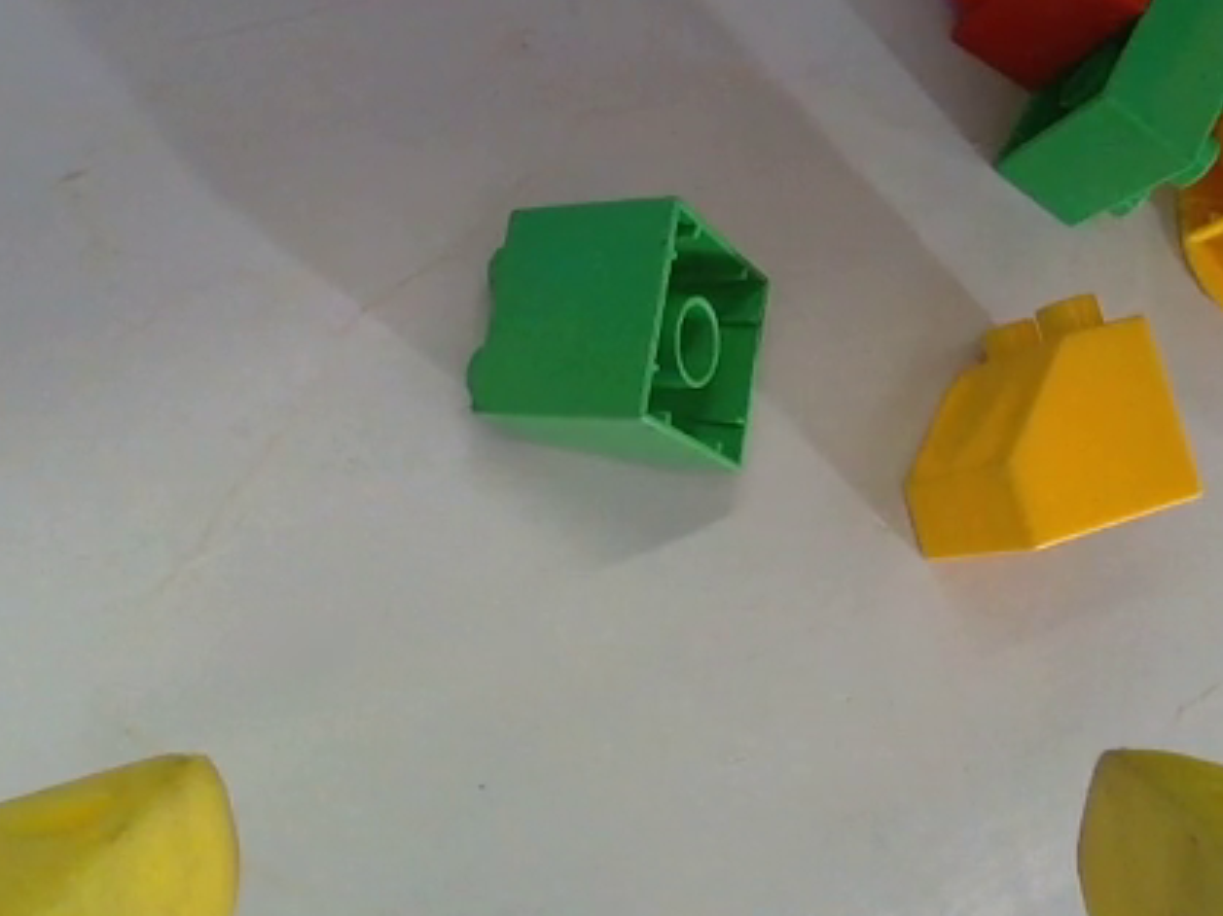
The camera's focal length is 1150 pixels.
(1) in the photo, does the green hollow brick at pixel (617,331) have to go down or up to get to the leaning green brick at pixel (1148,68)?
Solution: Up
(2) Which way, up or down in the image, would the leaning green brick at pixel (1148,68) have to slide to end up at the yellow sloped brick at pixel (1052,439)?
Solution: Down
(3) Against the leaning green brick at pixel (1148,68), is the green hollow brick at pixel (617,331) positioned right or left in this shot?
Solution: Left
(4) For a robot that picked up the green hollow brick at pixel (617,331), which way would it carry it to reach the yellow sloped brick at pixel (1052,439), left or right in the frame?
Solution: Right
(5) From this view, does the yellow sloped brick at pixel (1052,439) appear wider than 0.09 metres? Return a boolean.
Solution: False
